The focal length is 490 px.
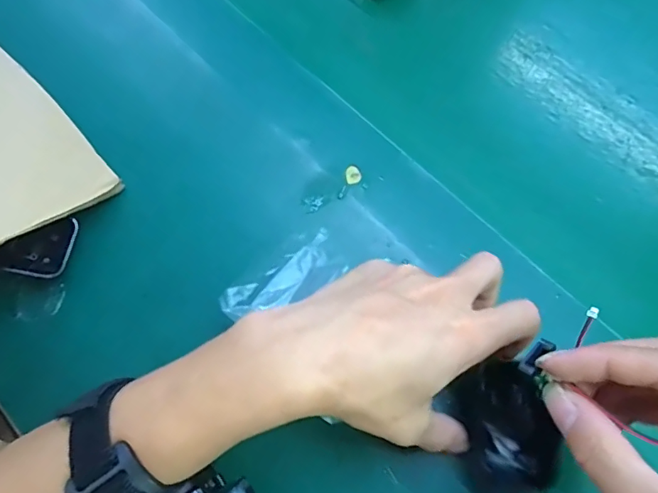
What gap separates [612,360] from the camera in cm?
19.6

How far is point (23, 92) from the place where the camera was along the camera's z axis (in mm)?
335

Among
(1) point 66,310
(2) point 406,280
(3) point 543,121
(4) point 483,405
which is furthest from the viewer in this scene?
(3) point 543,121

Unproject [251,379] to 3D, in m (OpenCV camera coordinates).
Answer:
(-0.033, 0.056, 0.205)

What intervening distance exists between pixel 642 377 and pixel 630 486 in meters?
0.041

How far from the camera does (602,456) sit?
0.190 metres

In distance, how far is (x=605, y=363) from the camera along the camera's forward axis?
197 millimetres

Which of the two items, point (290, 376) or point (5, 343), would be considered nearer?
point (290, 376)

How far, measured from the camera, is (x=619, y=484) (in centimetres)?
18.4

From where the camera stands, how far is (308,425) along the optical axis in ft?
0.900

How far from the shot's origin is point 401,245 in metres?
0.320

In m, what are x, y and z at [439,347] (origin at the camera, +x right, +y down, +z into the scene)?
(0.050, 0.046, 0.221)

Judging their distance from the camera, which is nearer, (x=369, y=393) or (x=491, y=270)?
(x=369, y=393)

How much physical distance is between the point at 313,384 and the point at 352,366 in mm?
18

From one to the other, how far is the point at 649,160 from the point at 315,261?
0.869 feet

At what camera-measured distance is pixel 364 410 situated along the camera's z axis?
0.212 metres

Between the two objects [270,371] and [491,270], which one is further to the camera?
[491,270]

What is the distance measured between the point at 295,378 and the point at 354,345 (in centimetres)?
2.9

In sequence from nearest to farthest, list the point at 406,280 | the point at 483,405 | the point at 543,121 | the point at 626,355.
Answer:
the point at 626,355
the point at 406,280
the point at 483,405
the point at 543,121

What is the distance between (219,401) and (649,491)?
167 mm

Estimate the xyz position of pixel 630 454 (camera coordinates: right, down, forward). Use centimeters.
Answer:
(11.5, 7.9, 18.6)

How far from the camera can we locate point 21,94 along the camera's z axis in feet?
1.099

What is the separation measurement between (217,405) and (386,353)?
2.97 inches
